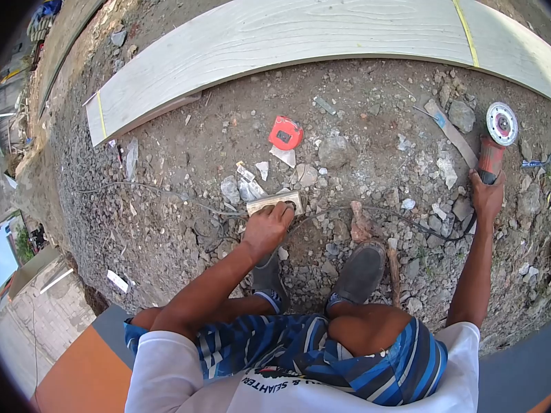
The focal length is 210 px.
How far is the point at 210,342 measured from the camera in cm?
37.1

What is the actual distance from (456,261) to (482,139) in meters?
0.337

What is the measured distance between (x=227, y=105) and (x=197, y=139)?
151 mm

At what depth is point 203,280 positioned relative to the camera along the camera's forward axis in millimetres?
370

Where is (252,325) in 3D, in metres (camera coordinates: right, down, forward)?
(-0.058, 0.283, 0.445)

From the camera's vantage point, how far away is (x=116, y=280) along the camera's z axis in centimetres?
110.6

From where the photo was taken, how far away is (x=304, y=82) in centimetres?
44.0

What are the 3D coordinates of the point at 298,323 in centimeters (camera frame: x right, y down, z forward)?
(5.1, 27.5, 44.1)

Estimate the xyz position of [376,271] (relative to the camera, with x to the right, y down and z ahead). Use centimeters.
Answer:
(24.5, 16.0, 45.9)

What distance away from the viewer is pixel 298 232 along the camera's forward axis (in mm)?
570

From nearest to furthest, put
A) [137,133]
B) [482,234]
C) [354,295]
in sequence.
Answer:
1. [482,234]
2. [354,295]
3. [137,133]

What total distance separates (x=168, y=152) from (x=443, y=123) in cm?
84.6

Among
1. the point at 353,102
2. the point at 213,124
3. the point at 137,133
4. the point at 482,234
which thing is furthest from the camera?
the point at 137,133

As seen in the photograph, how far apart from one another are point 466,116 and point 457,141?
71 mm

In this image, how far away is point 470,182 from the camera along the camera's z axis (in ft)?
1.209

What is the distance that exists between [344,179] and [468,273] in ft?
1.224

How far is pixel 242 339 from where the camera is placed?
16.25 inches

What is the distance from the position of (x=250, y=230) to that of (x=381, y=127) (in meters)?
0.380

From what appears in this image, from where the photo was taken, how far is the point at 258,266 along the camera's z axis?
59.0 centimetres

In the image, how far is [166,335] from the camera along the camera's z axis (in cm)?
24.1

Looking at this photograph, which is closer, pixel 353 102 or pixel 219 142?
pixel 353 102

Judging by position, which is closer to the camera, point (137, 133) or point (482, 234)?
point (482, 234)

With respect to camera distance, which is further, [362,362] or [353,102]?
[353,102]
